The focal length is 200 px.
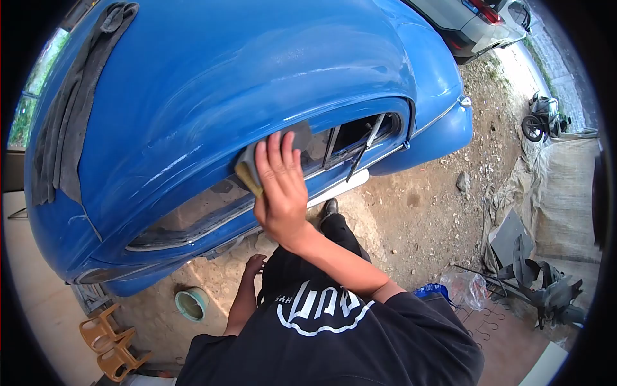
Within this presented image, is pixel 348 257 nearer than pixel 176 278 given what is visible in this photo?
Yes

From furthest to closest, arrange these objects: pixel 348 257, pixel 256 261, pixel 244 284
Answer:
pixel 256 261 → pixel 244 284 → pixel 348 257

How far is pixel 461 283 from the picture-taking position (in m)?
1.311

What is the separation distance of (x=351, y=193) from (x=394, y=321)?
4.364 feet

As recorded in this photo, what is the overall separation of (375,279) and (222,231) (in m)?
0.464

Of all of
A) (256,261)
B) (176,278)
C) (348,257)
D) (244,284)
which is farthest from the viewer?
(176,278)

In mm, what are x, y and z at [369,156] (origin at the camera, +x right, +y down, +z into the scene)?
(203, -142, 608)

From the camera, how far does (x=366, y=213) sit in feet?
4.945

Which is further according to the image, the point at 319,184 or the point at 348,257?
the point at 319,184

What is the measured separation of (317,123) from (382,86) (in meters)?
0.131

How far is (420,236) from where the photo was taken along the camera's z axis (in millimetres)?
1575

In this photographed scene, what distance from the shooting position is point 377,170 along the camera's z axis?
135.6cm

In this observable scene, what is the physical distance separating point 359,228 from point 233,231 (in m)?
1.088

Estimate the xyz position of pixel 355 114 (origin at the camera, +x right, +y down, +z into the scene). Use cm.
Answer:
(7.6, -13.3, 27.8)

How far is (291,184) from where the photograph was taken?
254 mm

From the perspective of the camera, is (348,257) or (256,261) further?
(256,261)

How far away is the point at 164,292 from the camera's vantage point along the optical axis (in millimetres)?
1398

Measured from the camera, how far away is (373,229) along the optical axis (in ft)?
4.976

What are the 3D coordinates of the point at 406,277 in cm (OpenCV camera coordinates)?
(93.2, 71.6, 156.8)

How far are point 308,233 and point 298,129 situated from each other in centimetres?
15.6

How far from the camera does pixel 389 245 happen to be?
1.554 meters

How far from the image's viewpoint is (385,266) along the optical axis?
5.028ft

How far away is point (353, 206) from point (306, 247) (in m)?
1.246
